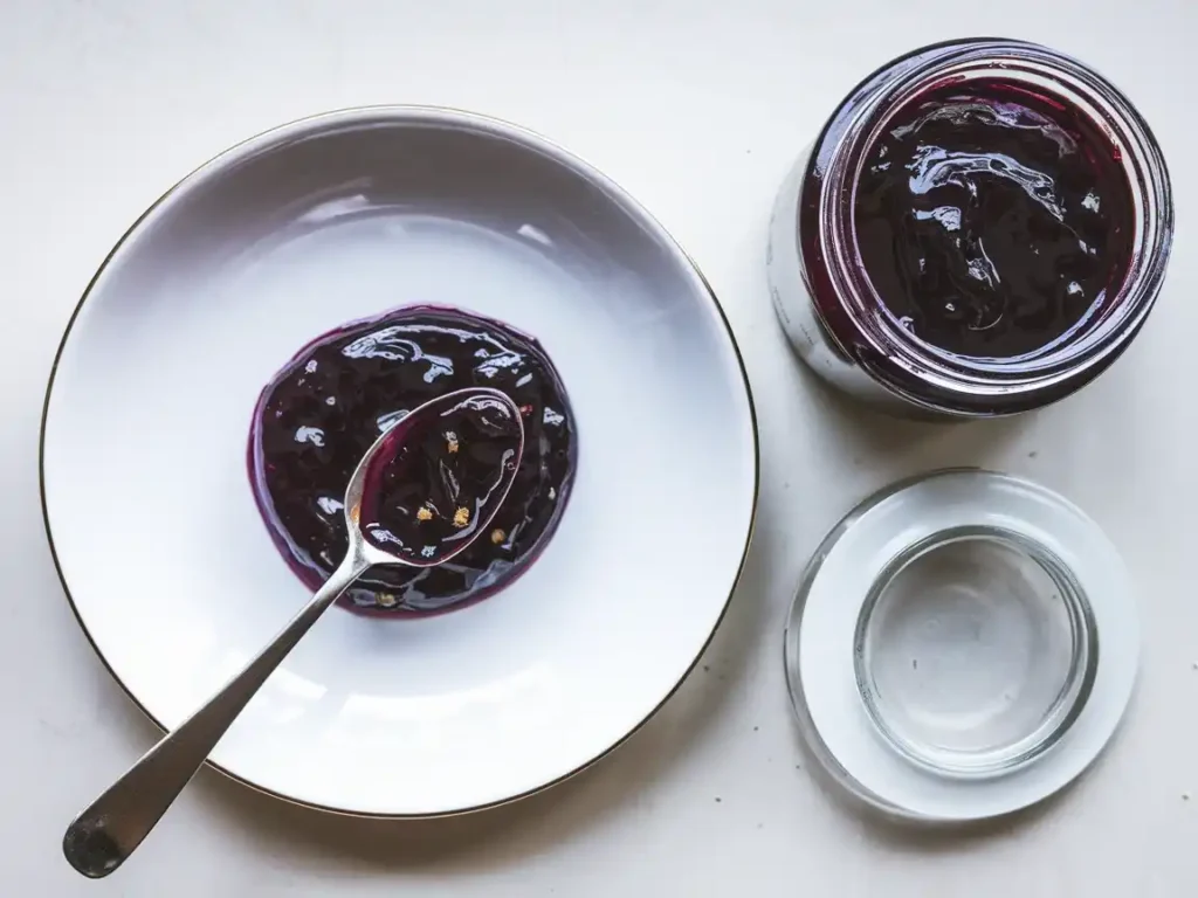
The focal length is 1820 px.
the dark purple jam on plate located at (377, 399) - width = 77mm.
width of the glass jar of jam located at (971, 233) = 90mm.
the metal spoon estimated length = 140mm.
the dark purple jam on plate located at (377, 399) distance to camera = 420mm.
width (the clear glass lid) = 84mm.
